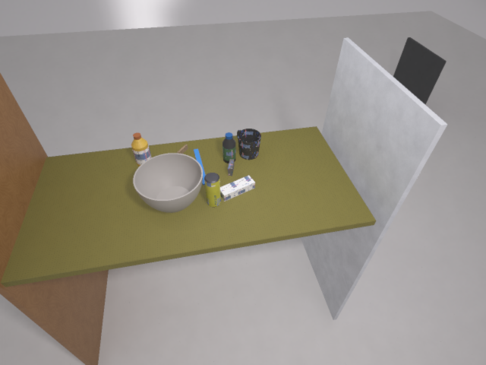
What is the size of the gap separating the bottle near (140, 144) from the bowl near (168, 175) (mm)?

roughly 111 millimetres

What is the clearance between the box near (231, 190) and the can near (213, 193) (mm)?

roughly 10 millimetres

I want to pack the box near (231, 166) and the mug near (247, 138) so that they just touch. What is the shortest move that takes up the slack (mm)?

roughly 61 millimetres

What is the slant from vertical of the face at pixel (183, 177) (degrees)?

roughly 31 degrees

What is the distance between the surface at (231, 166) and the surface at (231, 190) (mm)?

roughly 124 millimetres

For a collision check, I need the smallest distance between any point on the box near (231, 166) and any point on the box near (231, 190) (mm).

roughly 59 millimetres

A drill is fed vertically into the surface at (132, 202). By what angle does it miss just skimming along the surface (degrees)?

roughly 90 degrees

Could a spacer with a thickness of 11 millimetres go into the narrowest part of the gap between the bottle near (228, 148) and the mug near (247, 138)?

yes

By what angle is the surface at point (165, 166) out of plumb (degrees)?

roughly 18 degrees

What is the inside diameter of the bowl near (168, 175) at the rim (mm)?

roughly 231 millimetres

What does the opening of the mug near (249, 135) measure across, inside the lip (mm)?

roughly 96 millimetres

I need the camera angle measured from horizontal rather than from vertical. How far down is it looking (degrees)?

roughly 45 degrees

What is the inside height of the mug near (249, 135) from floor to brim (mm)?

roughly 94 millimetres

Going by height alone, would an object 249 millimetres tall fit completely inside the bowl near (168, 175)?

no

